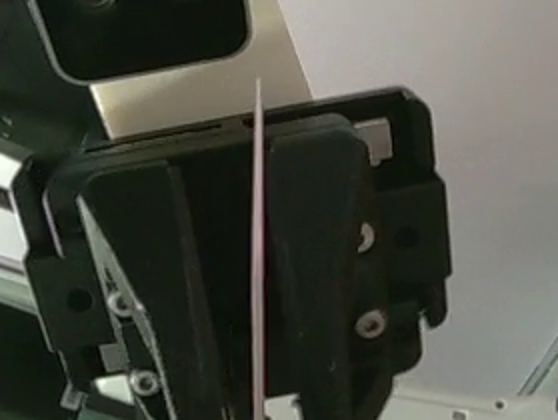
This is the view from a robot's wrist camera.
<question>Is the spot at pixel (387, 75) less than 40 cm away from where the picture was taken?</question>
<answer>no</answer>
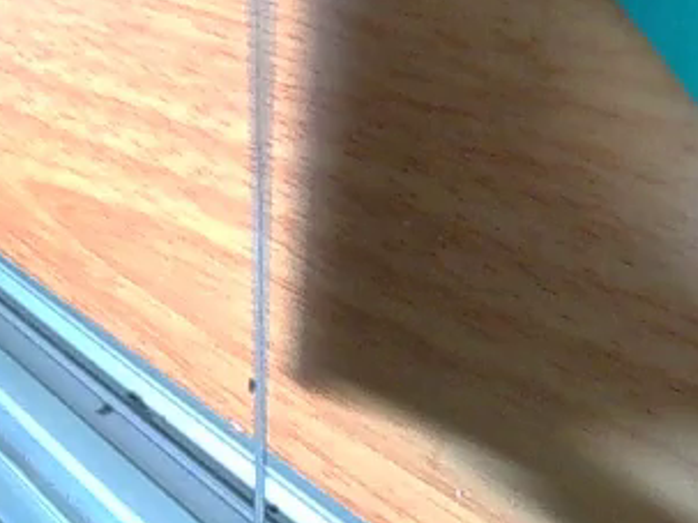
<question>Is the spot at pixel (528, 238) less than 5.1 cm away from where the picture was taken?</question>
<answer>no</answer>
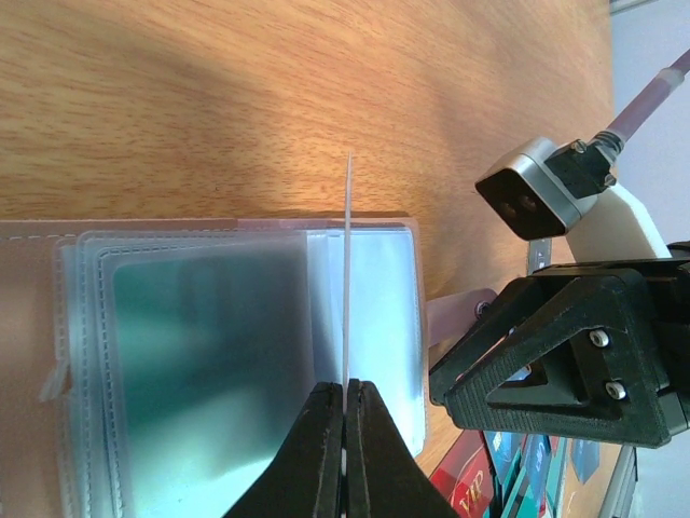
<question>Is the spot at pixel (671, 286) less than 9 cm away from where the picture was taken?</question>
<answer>no</answer>
